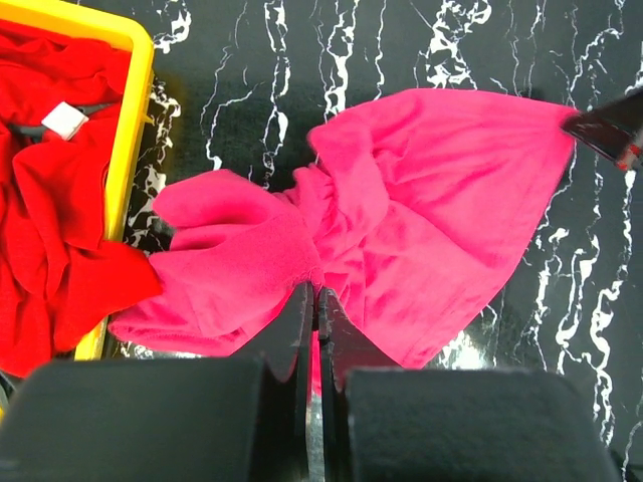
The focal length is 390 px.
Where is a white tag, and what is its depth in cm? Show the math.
Location: (65, 119)
Edge pixels: (52, 110), (76, 131)
Size in the image = √((76 − 52)² + (131 − 110)²) = 32 px
True size ≈ 2.6 cm
Distance = focal length × true size ÷ size in the image = 390 × 2.6 ÷ 32 = 31.7 cm
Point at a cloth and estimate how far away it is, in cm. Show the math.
Location: (65, 278)
Edge pixels: (80, 39), (80, 339)
Size in the image = 339 − 39 = 300 px
True size ≈ 23.8 cm
Distance = focal length × true size ÷ size in the image = 390 × 23.8 ÷ 300 = 30.9 cm
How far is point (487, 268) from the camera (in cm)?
38.2
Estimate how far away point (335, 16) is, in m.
0.366
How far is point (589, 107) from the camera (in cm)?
40.0
